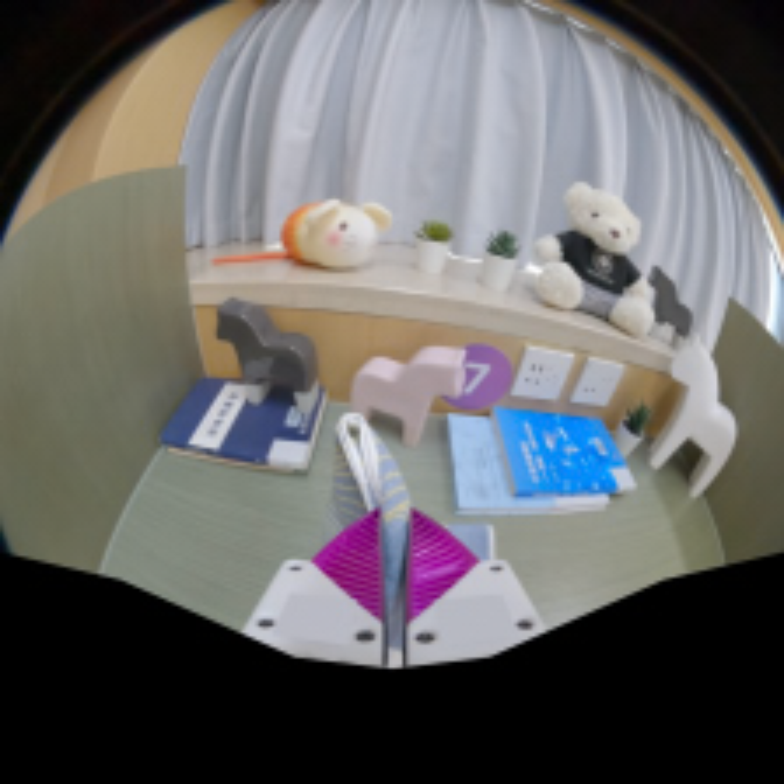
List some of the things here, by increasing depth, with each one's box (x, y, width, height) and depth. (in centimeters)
1. dark gray horse figurine: [217, 298, 101, 94]; 36.6 cm
2. navy blue book: [161, 378, 165, 94]; 38.5 cm
3. mouse plush toy: [214, 200, 178, 70]; 38.5 cm
4. white horse figurine: [350, 346, 116, 102]; 38.9 cm
5. mouse plush toy: [536, 182, 118, 158]; 40.7 cm
6. blue book: [494, 406, 143, 91]; 40.9 cm
7. light blue book: [448, 413, 161, 101]; 41.1 cm
8. small potted plant: [612, 402, 39, 56]; 42.3 cm
9. small potted plant: [480, 231, 38, 59]; 42.7 cm
10. white wall socket: [570, 357, 53, 49]; 43.1 cm
11. white wall socket: [511, 346, 63, 53]; 43.4 cm
12. small potted plant: [416, 220, 36, 53]; 46.4 cm

